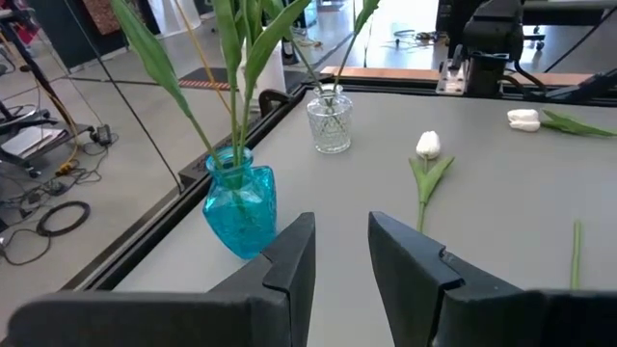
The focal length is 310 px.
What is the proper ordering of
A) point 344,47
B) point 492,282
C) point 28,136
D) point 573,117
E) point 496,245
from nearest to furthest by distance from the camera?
point 492,282
point 496,245
point 573,117
point 28,136
point 344,47

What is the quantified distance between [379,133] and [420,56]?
3.025 m

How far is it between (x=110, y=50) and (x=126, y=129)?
8.851ft

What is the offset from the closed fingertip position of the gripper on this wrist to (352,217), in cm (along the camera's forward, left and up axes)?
(28.3, -4.1, -3.2)

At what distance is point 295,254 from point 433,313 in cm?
3.1

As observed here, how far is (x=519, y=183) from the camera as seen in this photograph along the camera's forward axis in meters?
0.400

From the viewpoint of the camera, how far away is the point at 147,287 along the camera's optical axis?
34.8cm

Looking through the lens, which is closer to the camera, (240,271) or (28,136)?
(240,271)

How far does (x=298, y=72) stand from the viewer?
3188 millimetres

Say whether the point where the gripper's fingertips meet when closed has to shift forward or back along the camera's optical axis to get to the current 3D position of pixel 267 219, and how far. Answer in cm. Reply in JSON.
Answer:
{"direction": "forward", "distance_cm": 21.2}

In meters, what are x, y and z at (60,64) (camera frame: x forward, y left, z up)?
(3.793, 3.081, 1.382)

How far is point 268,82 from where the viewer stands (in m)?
2.380

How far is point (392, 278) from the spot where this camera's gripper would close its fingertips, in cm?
3.2

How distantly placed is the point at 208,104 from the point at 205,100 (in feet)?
0.348

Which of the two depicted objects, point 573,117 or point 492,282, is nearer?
point 492,282

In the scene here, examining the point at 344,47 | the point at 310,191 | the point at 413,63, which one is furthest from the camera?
the point at 344,47

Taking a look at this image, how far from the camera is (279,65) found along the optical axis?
2395 millimetres

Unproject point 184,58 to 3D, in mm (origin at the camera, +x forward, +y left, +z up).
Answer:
(4285, 1746, 1632)

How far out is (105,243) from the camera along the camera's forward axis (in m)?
1.618

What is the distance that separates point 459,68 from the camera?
0.644 meters

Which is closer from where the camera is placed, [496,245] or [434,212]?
[496,245]

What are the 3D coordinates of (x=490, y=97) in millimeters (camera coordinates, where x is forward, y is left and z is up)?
(576, -332, 146)

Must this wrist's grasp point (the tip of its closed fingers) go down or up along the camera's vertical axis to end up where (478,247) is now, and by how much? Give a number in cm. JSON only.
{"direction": "down", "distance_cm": 5.7}

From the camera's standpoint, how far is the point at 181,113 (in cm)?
284.6

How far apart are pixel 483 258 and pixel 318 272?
0.173m

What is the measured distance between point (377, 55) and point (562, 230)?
10.893ft

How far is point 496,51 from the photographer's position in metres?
0.522
